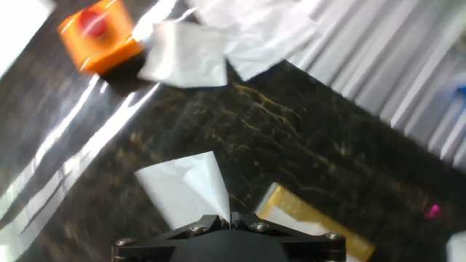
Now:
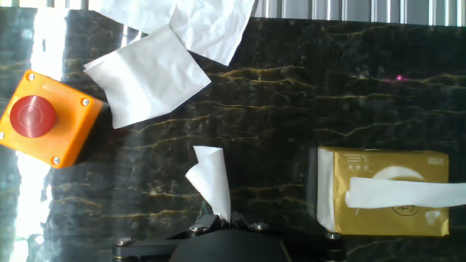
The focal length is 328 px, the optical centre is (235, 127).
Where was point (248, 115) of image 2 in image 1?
[236, 125]
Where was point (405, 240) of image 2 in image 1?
out of view
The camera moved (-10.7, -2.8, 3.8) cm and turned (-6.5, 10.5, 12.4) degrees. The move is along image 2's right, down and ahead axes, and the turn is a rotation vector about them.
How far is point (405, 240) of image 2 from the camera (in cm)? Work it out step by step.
Same point in image 1: out of view, so can't triangulate
Depth by eye ≈ 41.8 cm
